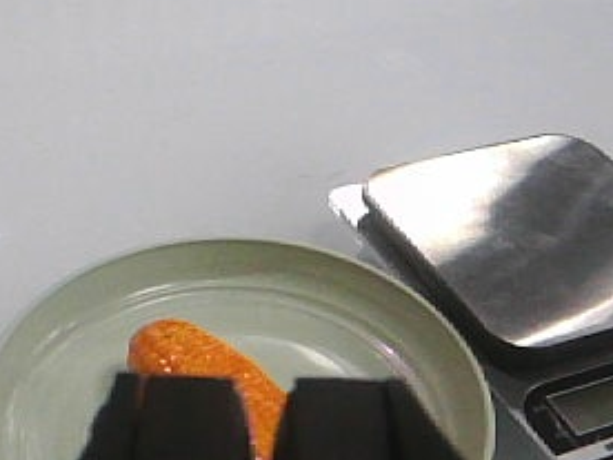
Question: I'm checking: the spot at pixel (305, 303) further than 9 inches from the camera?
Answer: Yes.

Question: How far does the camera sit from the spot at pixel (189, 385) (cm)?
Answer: 11.1 centimetres, roughly.

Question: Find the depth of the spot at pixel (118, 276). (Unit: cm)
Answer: Looks like 48.3 centimetres.

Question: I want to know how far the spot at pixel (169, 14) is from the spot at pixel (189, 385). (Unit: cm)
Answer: They're about 68.4 centimetres apart.

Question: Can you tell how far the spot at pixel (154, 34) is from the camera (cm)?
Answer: Around 74.0 centimetres.

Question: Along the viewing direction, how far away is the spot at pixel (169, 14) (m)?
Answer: The camera is 0.768 metres from the spot at pixel (169, 14).

